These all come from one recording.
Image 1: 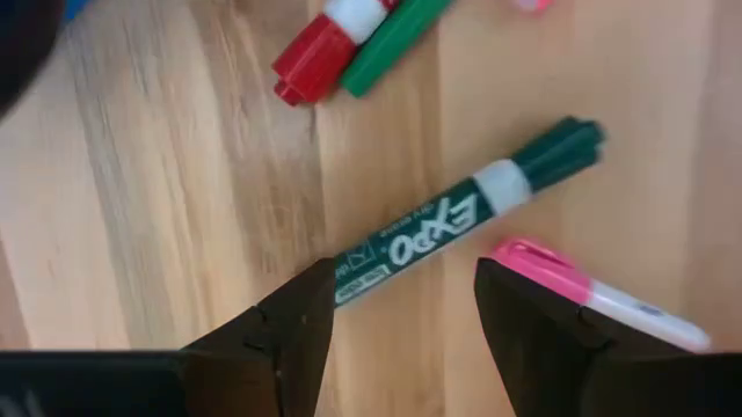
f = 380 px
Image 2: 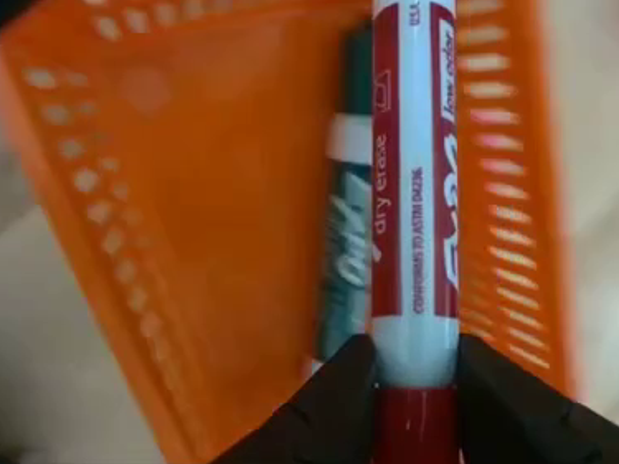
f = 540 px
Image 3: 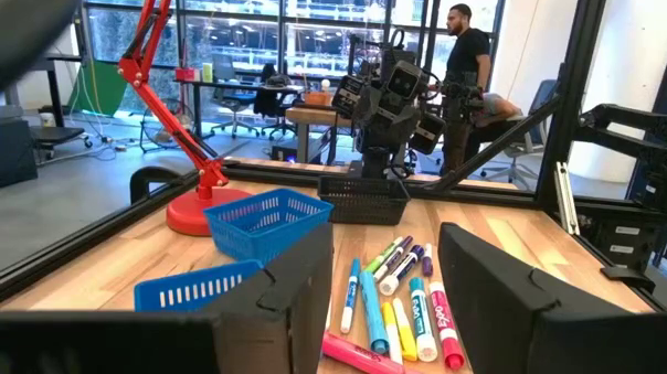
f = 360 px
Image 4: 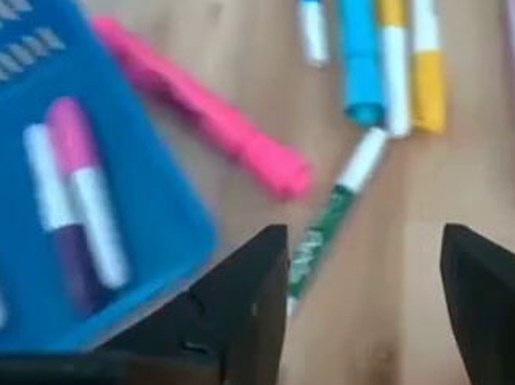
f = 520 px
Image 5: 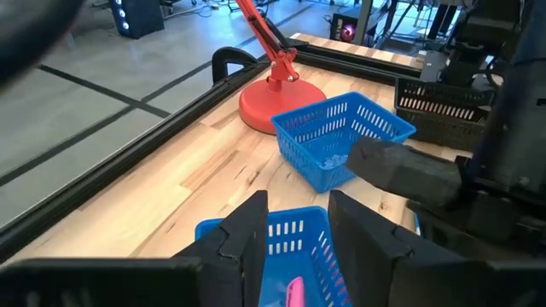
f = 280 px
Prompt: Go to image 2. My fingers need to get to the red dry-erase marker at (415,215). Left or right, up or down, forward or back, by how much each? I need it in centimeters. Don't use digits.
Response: Left: zero centimetres, up: three centimetres and back: one centimetre

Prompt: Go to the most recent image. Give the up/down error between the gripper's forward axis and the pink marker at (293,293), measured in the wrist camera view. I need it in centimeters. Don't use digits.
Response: Down: thirteen centimetres

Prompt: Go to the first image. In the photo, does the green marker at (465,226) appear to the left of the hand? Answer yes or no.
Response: No

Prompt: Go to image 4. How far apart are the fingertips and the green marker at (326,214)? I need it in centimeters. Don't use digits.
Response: Ten centimetres

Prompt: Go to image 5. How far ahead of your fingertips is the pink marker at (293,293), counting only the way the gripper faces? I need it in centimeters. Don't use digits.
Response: Eight centimetres

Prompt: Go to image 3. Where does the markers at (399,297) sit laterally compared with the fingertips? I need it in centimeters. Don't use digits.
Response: Right: four centimetres

